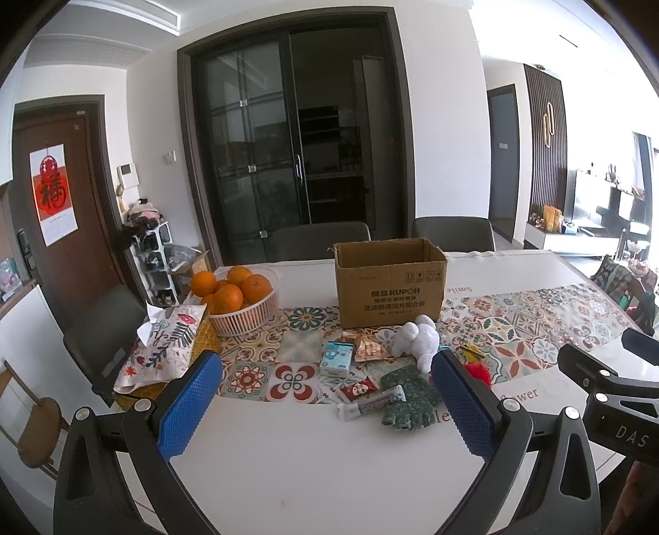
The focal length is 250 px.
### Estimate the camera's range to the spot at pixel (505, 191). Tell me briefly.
The spot at pixel (505, 191) has a depth from the camera of 2.827 metres.

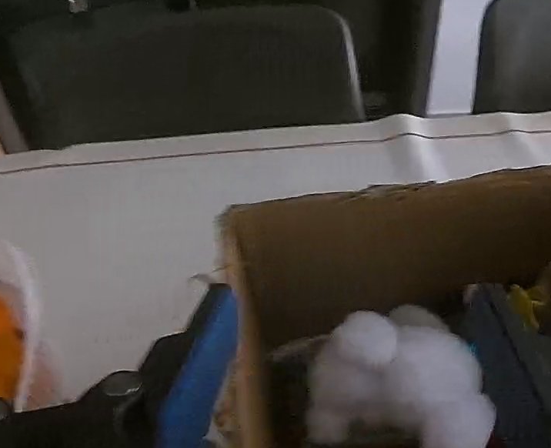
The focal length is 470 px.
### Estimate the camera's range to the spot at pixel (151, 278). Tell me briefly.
The spot at pixel (151, 278) has a depth from the camera of 0.405 metres.

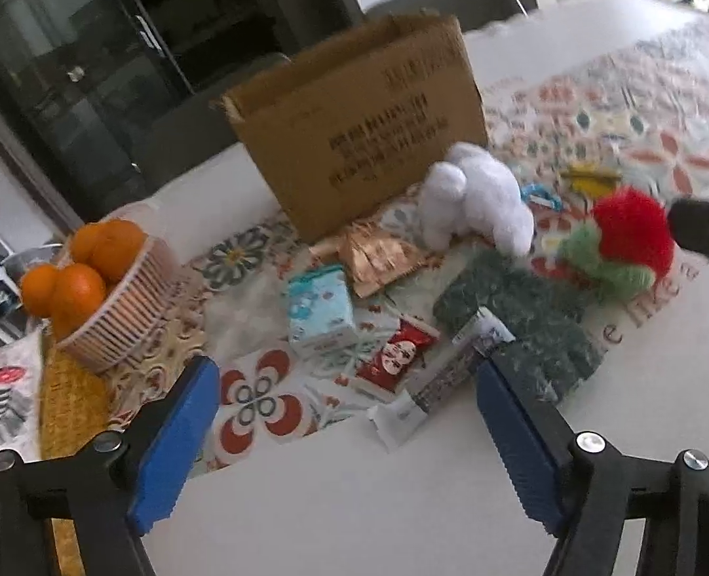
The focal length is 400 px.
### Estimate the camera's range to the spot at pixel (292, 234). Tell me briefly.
The spot at pixel (292, 234) has a depth from the camera of 0.447 metres.

